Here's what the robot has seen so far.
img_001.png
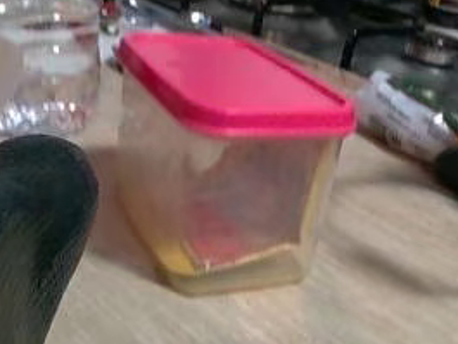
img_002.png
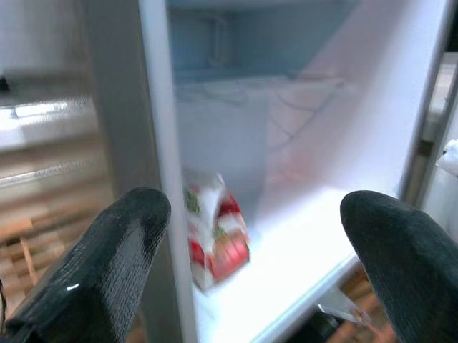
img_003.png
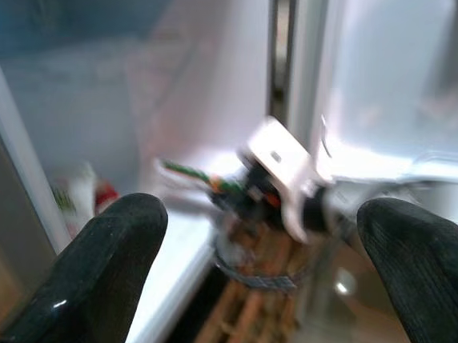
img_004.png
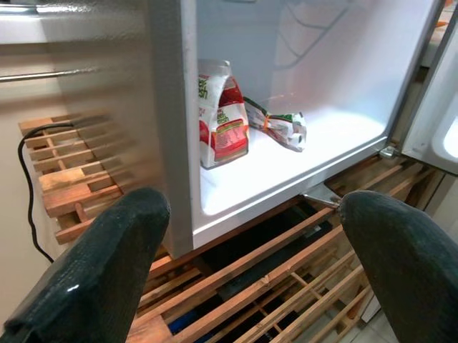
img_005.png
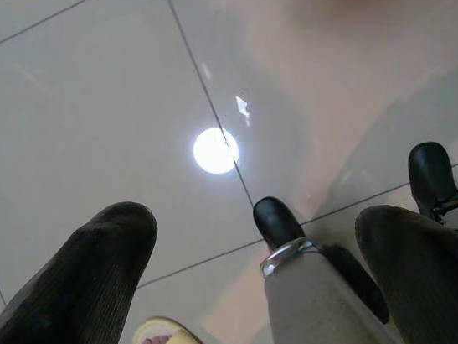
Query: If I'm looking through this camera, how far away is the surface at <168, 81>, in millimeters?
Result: 657 mm
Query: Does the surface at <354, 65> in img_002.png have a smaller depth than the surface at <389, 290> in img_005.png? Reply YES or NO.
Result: NO
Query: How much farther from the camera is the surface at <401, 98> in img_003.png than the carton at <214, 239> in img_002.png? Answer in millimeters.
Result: 124 mm
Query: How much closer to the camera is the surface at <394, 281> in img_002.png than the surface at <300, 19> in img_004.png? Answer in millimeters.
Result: 421 mm
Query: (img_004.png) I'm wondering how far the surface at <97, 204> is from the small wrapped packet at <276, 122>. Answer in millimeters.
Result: 262 mm
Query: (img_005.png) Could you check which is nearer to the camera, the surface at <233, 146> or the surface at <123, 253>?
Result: The surface at <123, 253>
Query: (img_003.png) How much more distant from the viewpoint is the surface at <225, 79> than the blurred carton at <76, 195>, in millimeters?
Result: 188 mm
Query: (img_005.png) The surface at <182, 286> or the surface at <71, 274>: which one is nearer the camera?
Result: The surface at <71, 274>
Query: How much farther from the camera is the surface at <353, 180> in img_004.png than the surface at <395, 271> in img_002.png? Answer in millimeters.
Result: 361 mm
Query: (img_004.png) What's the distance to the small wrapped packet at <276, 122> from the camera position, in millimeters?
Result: 412 mm
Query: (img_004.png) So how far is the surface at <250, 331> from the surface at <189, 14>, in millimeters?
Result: 404 mm
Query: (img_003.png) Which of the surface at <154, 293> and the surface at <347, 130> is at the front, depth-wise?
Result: The surface at <154, 293>
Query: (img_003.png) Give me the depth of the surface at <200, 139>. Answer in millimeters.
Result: 563 mm
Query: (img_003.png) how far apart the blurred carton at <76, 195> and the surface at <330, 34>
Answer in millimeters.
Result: 313 mm
